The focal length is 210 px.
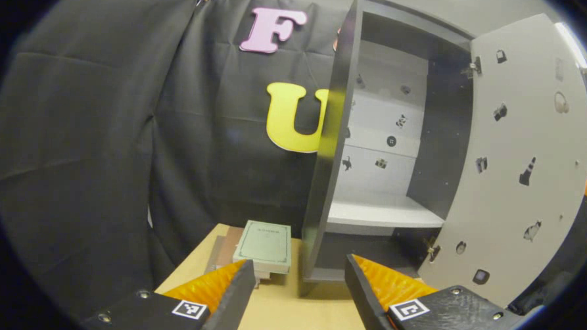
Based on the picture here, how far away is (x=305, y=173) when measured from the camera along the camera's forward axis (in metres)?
0.936

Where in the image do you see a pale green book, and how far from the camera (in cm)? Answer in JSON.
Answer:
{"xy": [264, 243], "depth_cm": 68.1}

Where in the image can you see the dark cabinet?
[334,133]

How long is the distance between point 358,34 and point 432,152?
514 mm

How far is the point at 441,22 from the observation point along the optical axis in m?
0.360

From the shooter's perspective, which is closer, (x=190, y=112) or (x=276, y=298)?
(x=276, y=298)

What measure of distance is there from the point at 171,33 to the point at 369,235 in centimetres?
143.0

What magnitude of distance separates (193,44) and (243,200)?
3.054 feet

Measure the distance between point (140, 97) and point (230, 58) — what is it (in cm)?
47.6

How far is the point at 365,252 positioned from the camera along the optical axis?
65.2 centimetres

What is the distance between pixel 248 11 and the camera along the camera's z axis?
0.835 meters

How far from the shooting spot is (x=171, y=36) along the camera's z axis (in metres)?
0.739

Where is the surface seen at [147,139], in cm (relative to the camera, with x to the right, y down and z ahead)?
(-67.8, -12.4, 79.7)

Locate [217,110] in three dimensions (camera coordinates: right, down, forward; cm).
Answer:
(-35.1, -28.1, 88.6)

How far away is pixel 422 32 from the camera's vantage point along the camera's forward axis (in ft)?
1.335

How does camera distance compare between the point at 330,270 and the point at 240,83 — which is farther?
the point at 240,83

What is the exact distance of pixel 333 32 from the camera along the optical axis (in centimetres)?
87.1

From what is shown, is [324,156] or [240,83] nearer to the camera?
[324,156]

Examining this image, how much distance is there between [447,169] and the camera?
52.3 centimetres
